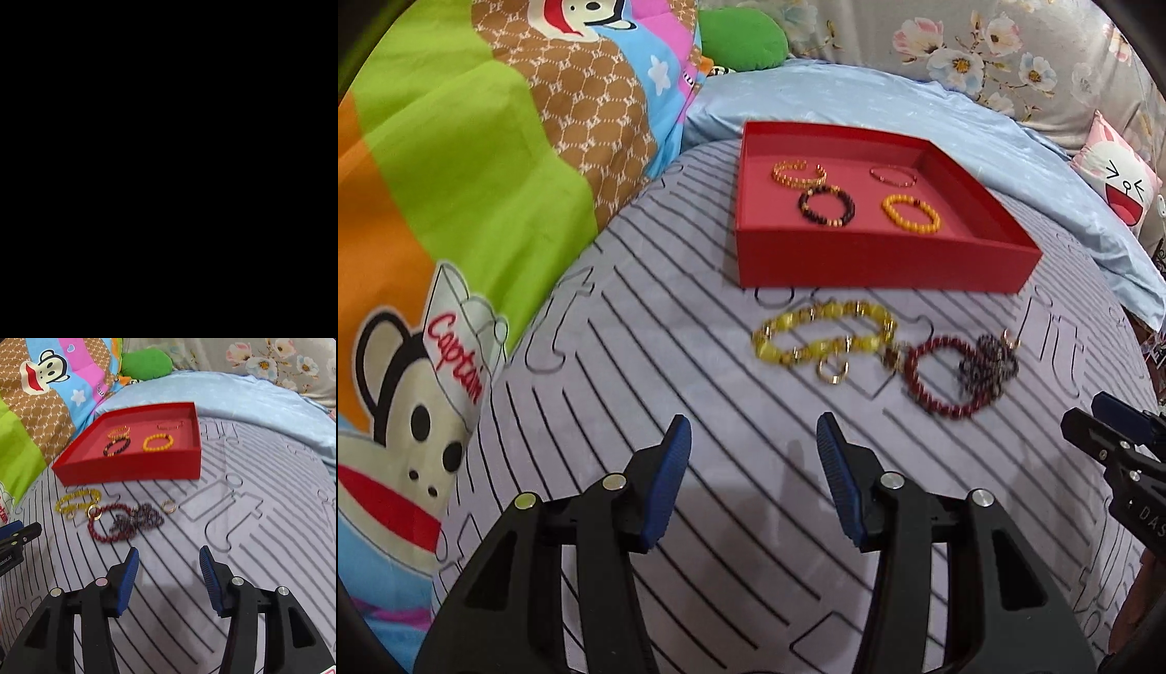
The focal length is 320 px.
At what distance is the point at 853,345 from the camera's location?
0.180 m

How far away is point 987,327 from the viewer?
18.8 cm

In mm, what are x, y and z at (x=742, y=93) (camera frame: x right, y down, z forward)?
(-16, -435, 448)

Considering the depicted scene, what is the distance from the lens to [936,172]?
30.3cm

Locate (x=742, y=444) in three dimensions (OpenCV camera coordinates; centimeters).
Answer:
(-0.4, 5.2, 15.1)

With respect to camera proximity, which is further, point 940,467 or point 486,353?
point 486,353

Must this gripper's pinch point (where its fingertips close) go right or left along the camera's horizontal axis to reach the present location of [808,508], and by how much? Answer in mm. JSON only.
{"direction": "right", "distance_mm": 27}

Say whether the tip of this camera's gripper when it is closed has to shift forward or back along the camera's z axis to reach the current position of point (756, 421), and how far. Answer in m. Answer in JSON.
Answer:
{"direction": "forward", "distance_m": 0.027}

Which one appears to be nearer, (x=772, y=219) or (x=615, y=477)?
(x=615, y=477)

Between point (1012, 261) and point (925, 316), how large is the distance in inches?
3.52

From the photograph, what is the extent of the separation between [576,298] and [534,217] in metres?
0.084

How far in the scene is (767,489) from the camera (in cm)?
13.7

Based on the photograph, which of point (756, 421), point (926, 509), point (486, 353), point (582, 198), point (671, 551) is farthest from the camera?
point (582, 198)

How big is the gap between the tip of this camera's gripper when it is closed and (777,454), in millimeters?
31

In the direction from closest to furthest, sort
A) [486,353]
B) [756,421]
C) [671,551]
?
[671,551]
[756,421]
[486,353]

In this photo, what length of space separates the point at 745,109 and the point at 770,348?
0.402 metres

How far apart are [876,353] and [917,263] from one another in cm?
6.8

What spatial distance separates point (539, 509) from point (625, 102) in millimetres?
360

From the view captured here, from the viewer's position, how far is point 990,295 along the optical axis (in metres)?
0.205

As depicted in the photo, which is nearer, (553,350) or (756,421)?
(756,421)

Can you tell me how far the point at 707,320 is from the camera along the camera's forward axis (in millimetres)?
195

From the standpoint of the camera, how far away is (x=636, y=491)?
0.244 feet

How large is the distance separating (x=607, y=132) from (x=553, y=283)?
16.1 cm

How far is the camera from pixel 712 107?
0.392 metres

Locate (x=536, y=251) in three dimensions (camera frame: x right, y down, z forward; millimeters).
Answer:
(-171, -68, 204)

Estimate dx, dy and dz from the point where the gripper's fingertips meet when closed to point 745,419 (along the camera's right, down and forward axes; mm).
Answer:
(-3, 6, 28)

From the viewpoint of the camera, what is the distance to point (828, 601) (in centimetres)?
10.2
